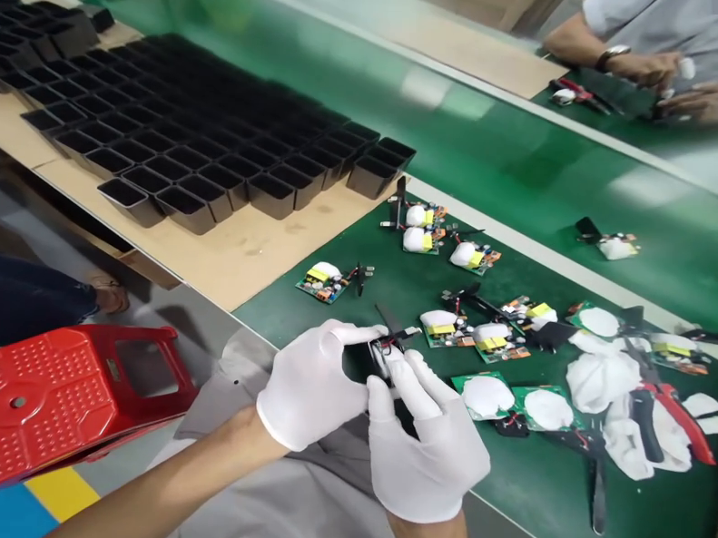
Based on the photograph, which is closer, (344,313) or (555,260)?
(344,313)

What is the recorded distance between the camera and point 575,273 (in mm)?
471

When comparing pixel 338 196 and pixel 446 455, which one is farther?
pixel 338 196

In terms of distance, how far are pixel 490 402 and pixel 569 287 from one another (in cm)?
26.5

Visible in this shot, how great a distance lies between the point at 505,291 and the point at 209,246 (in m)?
0.39

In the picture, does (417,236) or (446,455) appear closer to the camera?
(446,455)

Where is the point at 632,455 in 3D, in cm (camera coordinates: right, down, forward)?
(27.3, 25.3, 35.6)

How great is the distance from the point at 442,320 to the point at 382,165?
273 mm

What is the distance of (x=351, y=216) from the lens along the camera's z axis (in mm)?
422

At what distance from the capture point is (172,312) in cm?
97.8

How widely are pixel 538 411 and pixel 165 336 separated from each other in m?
0.99

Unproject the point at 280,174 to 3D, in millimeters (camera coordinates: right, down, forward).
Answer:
(-98, -156, 363)

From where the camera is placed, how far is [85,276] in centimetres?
92.3

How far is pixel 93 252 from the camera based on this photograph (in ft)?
3.19

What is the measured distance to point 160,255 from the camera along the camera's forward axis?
328 mm

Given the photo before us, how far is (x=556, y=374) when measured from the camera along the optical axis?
0.38 metres

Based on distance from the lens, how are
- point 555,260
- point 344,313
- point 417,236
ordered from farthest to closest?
point 555,260, point 417,236, point 344,313

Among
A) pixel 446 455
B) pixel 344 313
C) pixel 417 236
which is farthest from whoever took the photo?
pixel 417 236

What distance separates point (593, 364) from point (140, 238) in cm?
56.5

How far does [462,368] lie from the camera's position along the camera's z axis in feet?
1.18

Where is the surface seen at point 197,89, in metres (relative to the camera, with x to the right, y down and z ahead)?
(-0.235, -0.348, 0.408)

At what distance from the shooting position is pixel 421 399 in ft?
0.77

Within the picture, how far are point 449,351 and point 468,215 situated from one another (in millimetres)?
262
